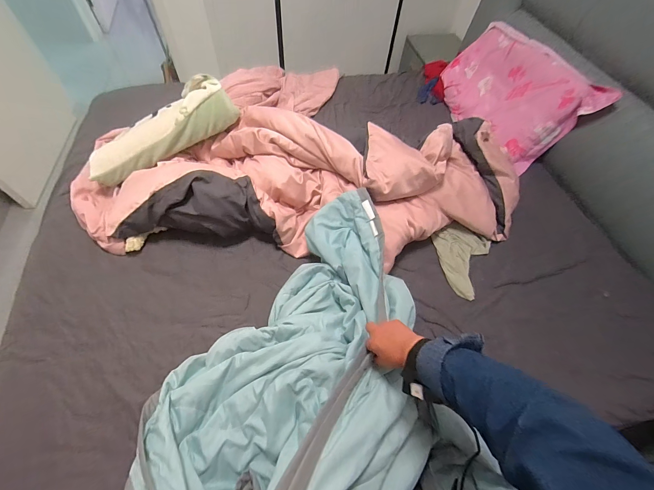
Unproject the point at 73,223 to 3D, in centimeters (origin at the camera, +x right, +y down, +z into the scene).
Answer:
(-84.5, -7.2, 99.0)

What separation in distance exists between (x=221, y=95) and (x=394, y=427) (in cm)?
104.2

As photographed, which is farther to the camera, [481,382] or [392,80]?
[392,80]

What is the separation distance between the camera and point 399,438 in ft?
1.919

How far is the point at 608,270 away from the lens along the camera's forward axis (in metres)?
1.101

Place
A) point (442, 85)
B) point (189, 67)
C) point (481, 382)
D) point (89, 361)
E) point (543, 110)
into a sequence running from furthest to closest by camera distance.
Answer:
point (189, 67) > point (442, 85) > point (543, 110) > point (89, 361) > point (481, 382)

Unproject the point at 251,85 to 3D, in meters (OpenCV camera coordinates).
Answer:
(-0.323, -0.680, 1.264)

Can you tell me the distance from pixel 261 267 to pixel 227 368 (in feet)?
1.176

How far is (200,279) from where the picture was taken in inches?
36.66

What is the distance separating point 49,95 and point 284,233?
1925 mm

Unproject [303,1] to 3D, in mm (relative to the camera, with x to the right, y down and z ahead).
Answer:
(-184, -1871, 2279)

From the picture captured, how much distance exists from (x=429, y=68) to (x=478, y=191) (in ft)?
3.463

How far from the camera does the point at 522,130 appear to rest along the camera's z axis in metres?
1.243

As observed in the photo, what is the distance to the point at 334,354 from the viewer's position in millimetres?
663

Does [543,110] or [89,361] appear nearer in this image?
[89,361]

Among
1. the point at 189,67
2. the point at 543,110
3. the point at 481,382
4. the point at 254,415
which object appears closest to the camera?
the point at 481,382

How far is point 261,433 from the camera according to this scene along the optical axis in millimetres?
648

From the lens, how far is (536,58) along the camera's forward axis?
128.4cm

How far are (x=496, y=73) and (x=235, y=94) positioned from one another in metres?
1.216

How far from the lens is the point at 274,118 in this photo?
0.991 meters

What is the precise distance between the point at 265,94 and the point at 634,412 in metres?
1.643

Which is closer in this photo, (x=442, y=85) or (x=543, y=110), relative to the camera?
(x=543, y=110)

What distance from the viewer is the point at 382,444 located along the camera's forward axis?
0.549 m
